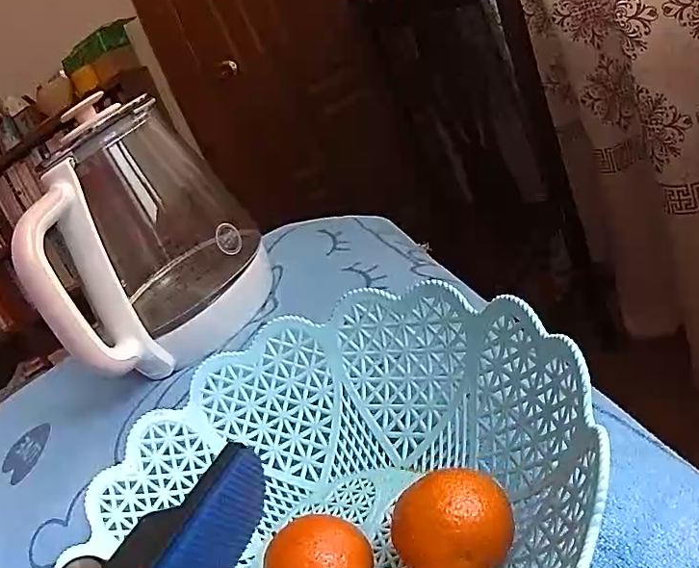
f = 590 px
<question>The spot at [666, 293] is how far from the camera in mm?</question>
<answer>1011 mm</answer>
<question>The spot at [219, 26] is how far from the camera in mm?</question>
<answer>1831 mm</answer>
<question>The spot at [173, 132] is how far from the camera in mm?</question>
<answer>427 mm</answer>
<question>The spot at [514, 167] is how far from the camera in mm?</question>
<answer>1185 mm</answer>
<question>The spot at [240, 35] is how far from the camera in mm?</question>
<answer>1850 mm</answer>
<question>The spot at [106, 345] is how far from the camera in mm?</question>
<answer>407 mm</answer>
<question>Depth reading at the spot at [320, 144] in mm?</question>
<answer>2007 mm</answer>
